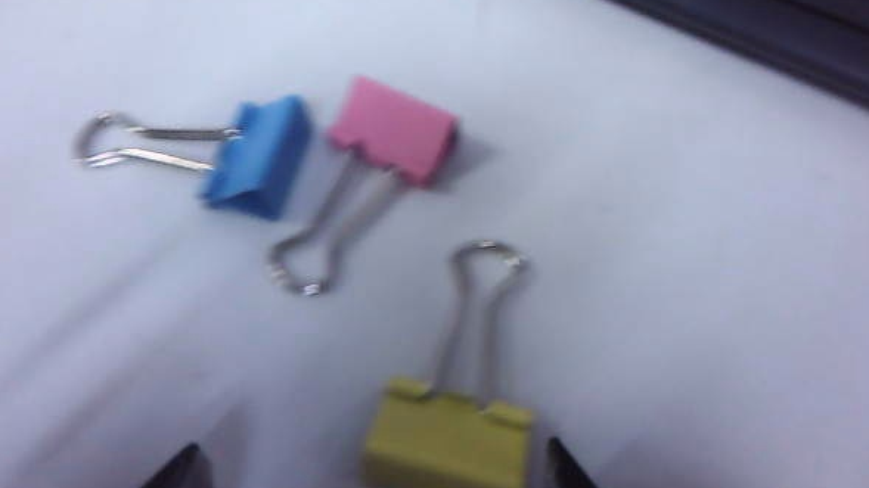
[request] If the end effector wanted to touch the blue clip at <260, 151>, how should it shift along each of its own axes?
[reply] Roughly 30 millimeters to the left, 16 millimeters up and 59 millimeters forward.
[request] What is the vertical displacement of the pink clip at <396, 130> from the gripper axis in the gripper frame?
[reply] I'd say 17 millimeters up.
[request] What's the distance to the pink clip at <396, 130> from the camera position?
[reply] Somewhere near 144 millimeters.
